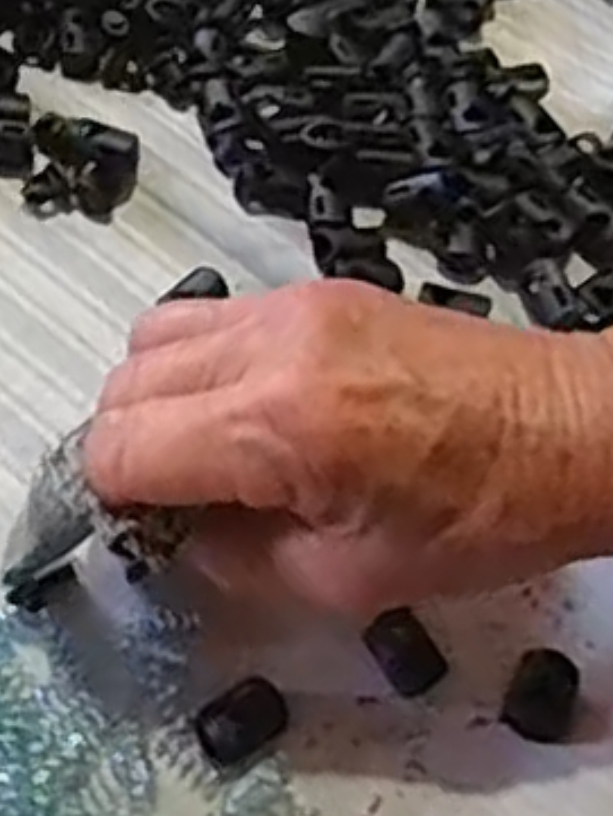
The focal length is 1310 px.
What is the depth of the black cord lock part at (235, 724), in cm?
30.4
